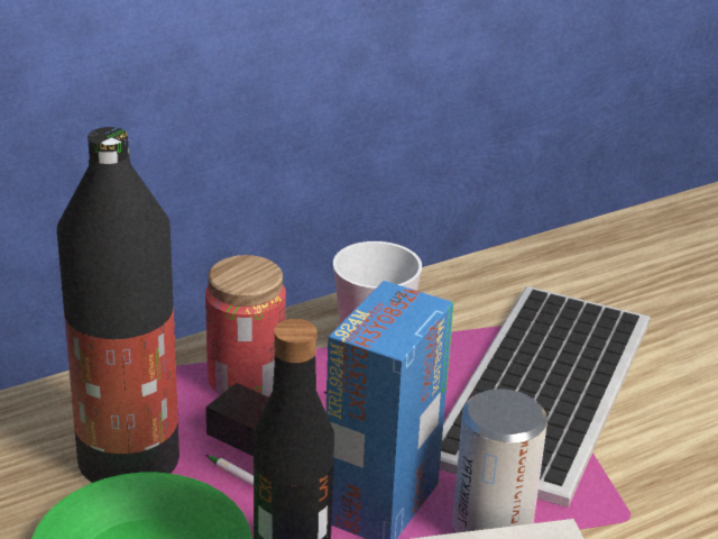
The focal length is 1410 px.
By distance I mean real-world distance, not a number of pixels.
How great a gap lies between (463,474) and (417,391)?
0.080 m

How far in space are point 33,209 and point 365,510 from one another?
615mm

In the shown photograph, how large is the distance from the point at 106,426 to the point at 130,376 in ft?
0.180

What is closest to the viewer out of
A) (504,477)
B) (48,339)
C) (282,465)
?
(282,465)

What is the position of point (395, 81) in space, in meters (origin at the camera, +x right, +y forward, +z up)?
(0.045, 1.734, 0.231)

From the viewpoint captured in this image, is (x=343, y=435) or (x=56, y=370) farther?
(x=56, y=370)

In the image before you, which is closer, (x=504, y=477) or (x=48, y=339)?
(x=504, y=477)

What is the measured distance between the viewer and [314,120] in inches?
66.85

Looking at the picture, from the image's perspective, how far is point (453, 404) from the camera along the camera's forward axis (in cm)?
130.5

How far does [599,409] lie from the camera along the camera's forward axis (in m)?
1.285

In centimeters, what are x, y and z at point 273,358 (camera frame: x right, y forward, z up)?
(-7.8, 127.9, -8.1)

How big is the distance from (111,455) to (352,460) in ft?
0.681

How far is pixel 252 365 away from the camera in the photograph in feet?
4.168

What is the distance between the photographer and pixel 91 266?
42.19 inches

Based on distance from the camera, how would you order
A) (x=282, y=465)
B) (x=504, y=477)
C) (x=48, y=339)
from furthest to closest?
(x=48, y=339)
(x=504, y=477)
(x=282, y=465)

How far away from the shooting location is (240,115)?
1638 millimetres

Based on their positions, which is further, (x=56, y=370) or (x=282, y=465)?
(x=56, y=370)

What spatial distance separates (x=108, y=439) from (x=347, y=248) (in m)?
0.313

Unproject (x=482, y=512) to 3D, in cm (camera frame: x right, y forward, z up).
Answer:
(9.8, 111.5, -19.2)

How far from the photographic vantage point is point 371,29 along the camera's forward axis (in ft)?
5.503

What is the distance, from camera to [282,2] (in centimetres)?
159.4

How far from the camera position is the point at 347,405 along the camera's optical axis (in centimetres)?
108.8

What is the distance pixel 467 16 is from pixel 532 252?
359 mm
